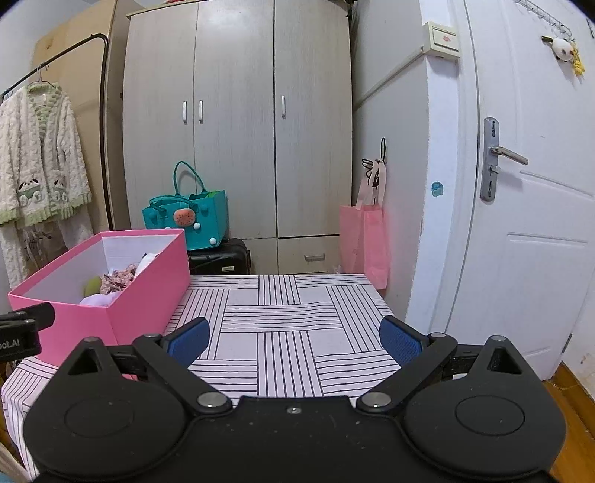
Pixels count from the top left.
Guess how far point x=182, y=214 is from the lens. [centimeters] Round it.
Approx. 93 cm
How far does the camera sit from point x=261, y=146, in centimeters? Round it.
Approx. 109 cm
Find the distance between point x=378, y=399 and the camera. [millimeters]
Approx. 54 mm
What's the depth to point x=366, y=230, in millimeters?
Approx. 824 mm
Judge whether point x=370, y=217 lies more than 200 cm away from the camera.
No
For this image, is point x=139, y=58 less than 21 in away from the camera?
No
